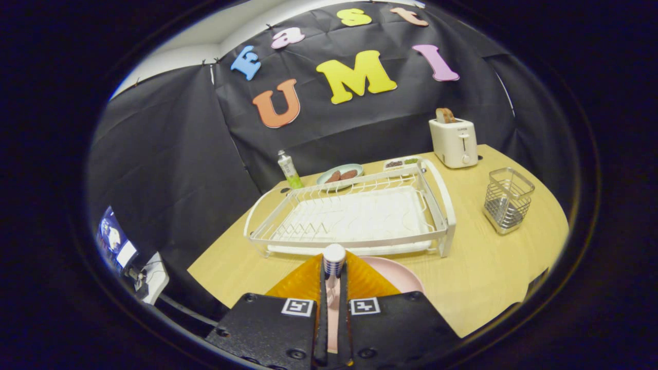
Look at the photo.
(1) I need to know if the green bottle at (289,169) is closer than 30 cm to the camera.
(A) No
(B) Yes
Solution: A
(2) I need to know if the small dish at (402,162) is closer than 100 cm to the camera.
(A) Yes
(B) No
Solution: A
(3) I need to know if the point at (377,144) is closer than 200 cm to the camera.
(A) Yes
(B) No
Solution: A
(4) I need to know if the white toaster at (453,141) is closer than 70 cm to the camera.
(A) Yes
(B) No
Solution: A
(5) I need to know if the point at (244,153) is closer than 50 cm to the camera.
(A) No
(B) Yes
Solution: A
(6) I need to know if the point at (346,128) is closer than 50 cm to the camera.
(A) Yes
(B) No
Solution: B
